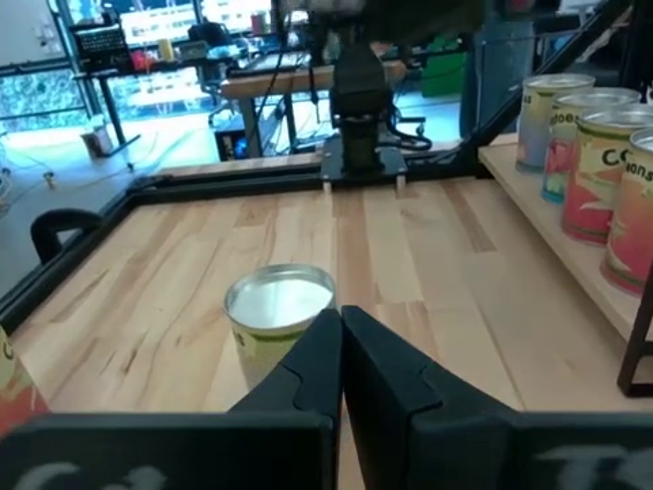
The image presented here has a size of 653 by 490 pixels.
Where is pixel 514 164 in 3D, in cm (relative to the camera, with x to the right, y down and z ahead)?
(22.9, -9.9, 55.6)

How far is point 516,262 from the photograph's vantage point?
44.6 cm

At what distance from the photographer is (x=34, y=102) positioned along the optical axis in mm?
3974

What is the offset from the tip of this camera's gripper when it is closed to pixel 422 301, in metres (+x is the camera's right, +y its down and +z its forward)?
(0.083, 0.031, 0.293)

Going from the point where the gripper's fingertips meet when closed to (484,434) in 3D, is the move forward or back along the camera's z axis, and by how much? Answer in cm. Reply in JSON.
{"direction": "back", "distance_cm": 6.8}

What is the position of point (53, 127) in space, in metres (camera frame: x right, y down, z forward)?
(-2.691, -1.161, 4.147)

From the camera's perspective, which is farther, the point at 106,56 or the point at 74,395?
the point at 106,56

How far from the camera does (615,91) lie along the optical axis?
416 millimetres

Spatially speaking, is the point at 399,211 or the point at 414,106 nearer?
the point at 399,211

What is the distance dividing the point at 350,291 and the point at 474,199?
25.2 centimetres

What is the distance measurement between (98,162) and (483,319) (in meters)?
4.226

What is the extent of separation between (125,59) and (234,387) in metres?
3.878

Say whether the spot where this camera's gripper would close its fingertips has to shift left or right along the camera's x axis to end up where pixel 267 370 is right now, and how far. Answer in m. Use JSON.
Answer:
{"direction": "left", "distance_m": 0.037}

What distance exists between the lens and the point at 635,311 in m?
0.300

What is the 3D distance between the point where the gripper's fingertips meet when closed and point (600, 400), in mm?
267

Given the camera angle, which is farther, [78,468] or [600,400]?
[600,400]

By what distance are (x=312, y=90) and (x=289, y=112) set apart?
958mm

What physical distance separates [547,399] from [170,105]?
4.246 metres

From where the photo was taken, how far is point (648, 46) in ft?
1.872

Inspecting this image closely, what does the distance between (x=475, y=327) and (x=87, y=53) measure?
4.090 metres

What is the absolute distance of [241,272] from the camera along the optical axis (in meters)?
0.478

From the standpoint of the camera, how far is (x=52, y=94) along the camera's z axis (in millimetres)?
3946

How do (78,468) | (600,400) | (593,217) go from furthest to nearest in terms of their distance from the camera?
(593,217)
(600,400)
(78,468)

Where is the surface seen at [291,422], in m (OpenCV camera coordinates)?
(-0.003, 0.014, 0.035)

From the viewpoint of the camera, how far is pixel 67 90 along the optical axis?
3928mm

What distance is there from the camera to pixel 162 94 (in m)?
3.931

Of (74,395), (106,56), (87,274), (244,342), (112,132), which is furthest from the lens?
(112,132)
